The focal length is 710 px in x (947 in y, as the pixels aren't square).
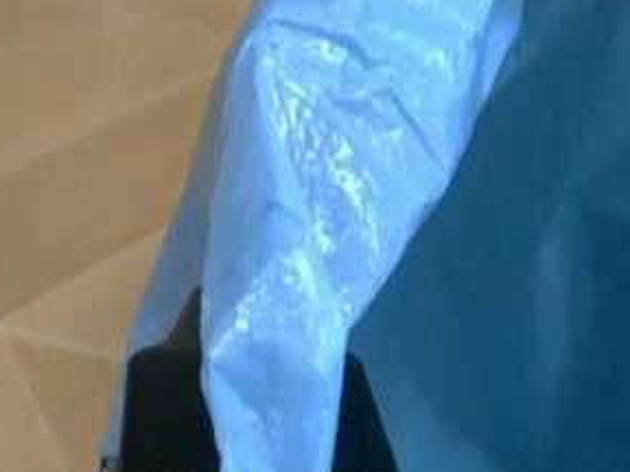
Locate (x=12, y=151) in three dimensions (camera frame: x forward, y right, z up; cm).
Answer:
(69.9, -31.7, 6.9)

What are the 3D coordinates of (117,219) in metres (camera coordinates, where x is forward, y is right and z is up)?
(0.671, -0.195, 0.013)

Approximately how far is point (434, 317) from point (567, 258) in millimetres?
39

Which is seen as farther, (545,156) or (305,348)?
(545,156)

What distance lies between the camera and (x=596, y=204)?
21.5 centimetres

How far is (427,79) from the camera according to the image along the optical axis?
0.118 metres

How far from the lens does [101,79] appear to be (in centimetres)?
78.5

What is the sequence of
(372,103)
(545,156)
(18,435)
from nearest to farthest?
(372,103), (545,156), (18,435)

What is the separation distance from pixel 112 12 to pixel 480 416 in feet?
2.412

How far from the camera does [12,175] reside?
68.1cm

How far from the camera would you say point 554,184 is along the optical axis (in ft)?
0.701

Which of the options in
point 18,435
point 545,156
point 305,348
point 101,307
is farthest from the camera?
point 101,307

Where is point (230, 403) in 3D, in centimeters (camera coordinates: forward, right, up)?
(9.0, -1.1, -1.6)

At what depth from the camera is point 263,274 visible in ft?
0.305

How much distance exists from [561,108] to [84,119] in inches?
24.92

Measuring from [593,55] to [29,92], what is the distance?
2.248ft

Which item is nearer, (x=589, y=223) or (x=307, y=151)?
(x=307, y=151)

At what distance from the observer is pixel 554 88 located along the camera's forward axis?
0.198 m

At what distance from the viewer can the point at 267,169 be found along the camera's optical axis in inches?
3.92

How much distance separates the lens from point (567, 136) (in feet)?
0.675

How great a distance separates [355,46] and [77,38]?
78.1 cm

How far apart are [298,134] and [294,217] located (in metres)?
0.011

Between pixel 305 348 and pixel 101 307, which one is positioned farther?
pixel 101 307
